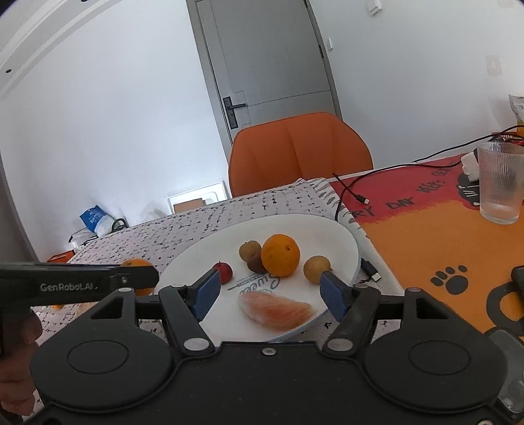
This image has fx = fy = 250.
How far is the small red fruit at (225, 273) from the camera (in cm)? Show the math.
Real span ≈ 2.4 cm
Opposite edges: (218, 262), (229, 280)
Span in pixels = √((229 − 218)² + (280 − 262)²) = 21 px
Depth = focal length × real span ÷ span in pixels = 250 × 2.4 ÷ 21 = 28.6 cm
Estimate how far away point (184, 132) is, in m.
1.646
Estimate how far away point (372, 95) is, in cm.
108.5
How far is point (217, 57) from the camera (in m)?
1.448
